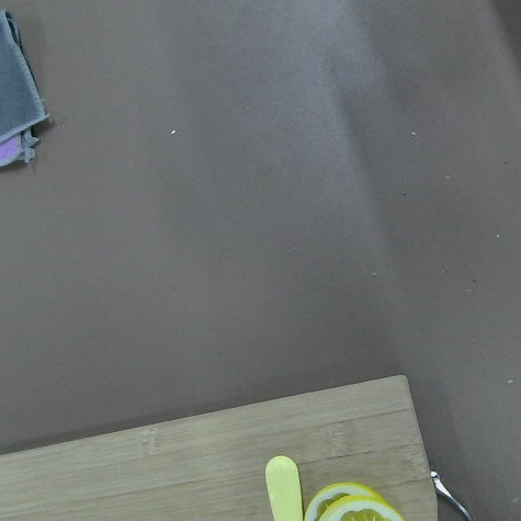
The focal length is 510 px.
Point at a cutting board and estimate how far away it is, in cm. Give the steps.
Pixel: (187, 472)
Opposite edges: (25, 451), (423, 451)
Apparent size = 423 − 25 = 398 px
Physical size ≈ 29.2 cm
Distance = focal length × physical size ÷ apparent size = 510 × 29.2 ÷ 398 = 37.4 cm
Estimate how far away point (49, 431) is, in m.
0.398
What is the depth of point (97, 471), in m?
0.369
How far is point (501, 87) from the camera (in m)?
0.350
